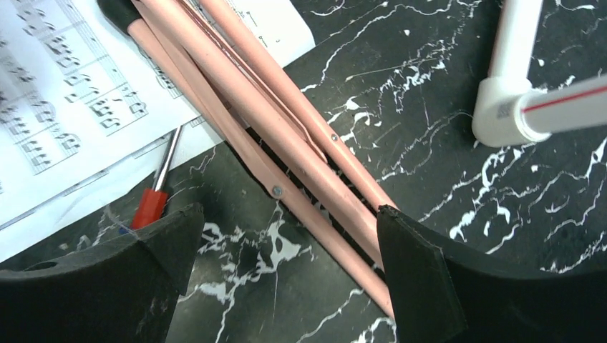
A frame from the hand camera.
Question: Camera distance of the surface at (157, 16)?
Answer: That's 0.160 m.

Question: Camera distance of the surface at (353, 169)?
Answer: That's 0.204 m.

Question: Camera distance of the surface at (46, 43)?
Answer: That's 0.183 m.

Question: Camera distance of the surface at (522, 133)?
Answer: That's 0.197 m.

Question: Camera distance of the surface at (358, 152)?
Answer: That's 0.224 m.

